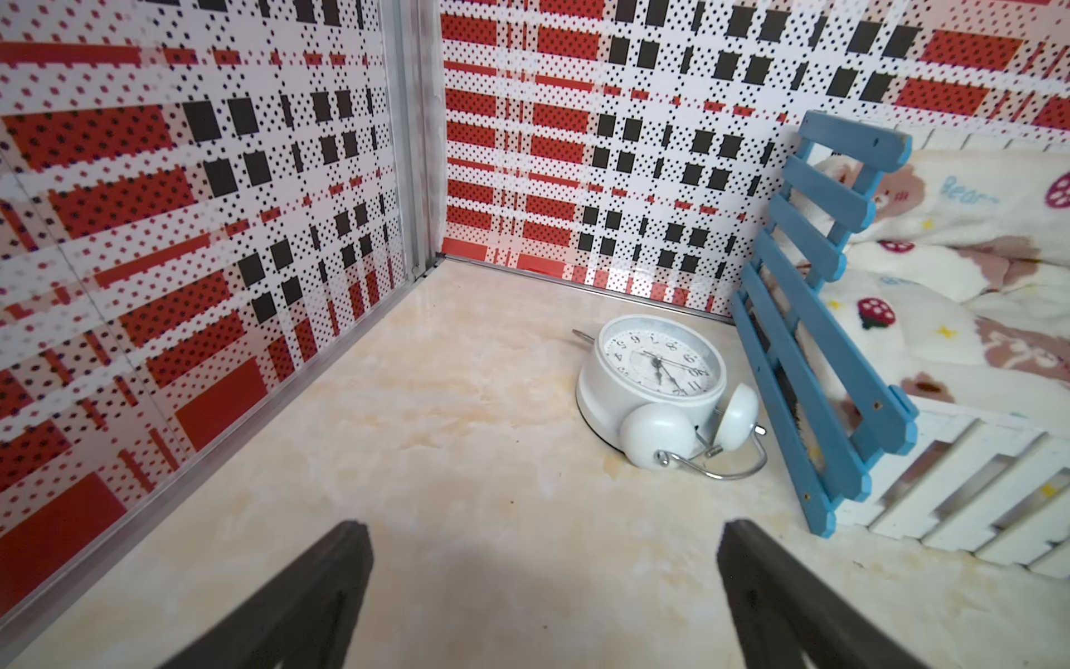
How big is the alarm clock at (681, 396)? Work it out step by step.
True size ≈ 12.8 cm
Opposite edges: (577, 400), (756, 394)
Apparent size = √((756 - 577)² + (400 - 394)²) = 179 px
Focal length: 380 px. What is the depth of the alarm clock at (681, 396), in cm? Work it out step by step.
Depth = focal length × true size / apparent size = 380 × 12.8 / 179 = 27.2 cm
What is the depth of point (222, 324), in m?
0.291
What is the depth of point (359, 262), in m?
0.434
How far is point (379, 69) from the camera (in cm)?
39.0
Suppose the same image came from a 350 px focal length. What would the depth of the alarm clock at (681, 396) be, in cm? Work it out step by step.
Depth = focal length × true size / apparent size = 350 × 12.8 / 179 = 25.0 cm
